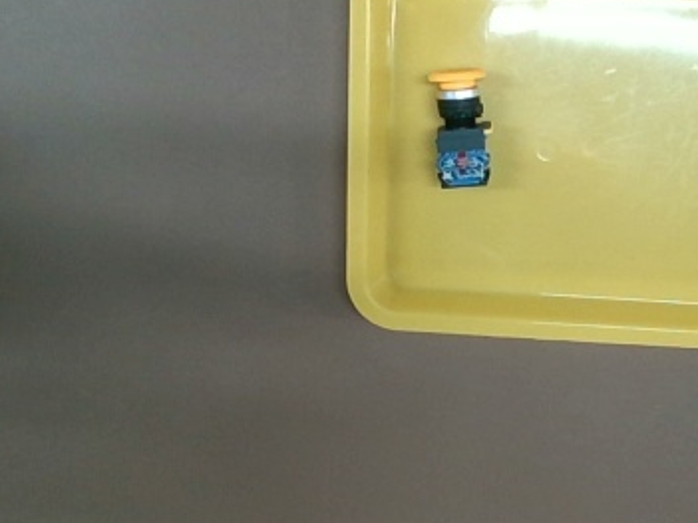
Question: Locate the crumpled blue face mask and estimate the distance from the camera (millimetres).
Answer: There isn't a crumpled blue face mask in this view.

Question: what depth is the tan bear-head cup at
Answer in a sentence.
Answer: This image doesn't seem to have a tan bear-head cup in it.

Question: I need to know: is the tray @ (x=657, y=181) nearer the camera than the spot at pixel (x=62, y=297) is?
Answer: Yes

Question: Along the viewing direction, how far away is the button? Tell me briefly.
Answer: Depth: 513 mm.

